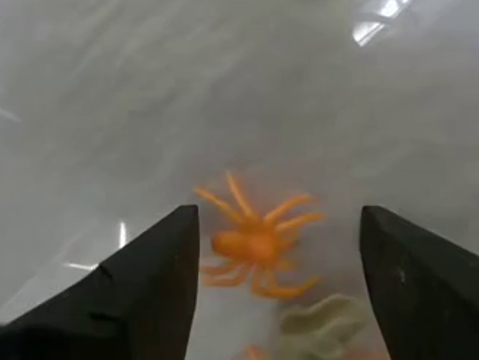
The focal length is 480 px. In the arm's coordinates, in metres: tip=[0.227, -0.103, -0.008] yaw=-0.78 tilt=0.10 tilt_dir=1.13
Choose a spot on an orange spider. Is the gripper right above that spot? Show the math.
Orange spider: at (256, 235)
Spot straight below the gripper: (281, 220)
Offset right in the picture ~ -0.006 m
Offset up in the picture ~ -0.004 m
Picture right, in the arm's axes = (cos(yaw), sin(yaw)) = (cos(-0.78), sin(-0.78)) = (0.711, -0.703)
Picture up, in the arm's axes = (-sin(yaw), cos(yaw)) = (0.703, 0.711)
Move = offset right * picture right + offset up * picture up = -0.006 * (0.711, -0.703) + (-0.004) * (0.703, 0.711) = (-0.007, 0.001) m
Goal = tip + move = (0.227, -0.103) + (-0.007, 0.001) = (0.220, -0.102) m
Distance to move = sqrt((-0.007)**2 + 0.001**2) = 0.007 m
Lined up (within 0.02 m)? 0.007 < 0.02, so yes
